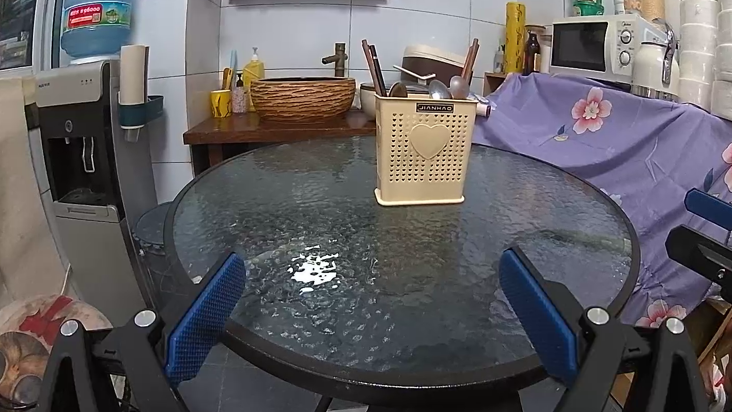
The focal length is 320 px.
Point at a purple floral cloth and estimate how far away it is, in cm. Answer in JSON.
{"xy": [644, 151], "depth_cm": 61.0}
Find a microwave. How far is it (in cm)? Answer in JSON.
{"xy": [598, 46], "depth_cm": 87.6}
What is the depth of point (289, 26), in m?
1.289
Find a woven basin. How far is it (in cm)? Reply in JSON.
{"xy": [291, 100], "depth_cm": 97.2}
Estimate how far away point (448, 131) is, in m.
0.434
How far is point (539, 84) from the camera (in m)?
1.117
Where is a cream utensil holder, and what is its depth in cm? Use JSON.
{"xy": [423, 137], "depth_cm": 43.3}
